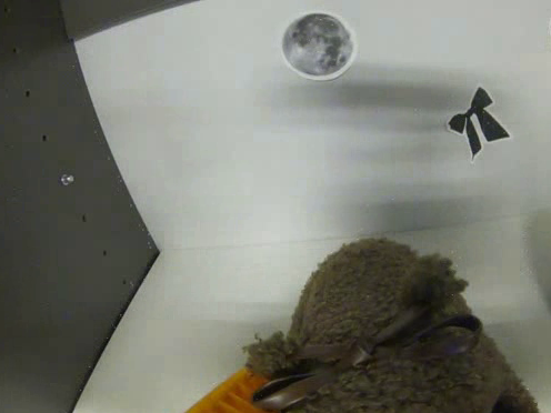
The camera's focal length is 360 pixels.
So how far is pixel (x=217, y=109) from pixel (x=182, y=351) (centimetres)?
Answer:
16.9cm.
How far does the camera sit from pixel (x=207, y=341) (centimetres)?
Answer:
20.4cm.
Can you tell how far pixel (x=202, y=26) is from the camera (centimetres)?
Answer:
17.2cm.
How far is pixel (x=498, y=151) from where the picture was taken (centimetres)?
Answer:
19.4cm.
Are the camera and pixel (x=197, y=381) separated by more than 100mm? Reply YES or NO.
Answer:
YES.
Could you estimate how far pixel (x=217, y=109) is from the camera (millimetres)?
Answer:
202mm.
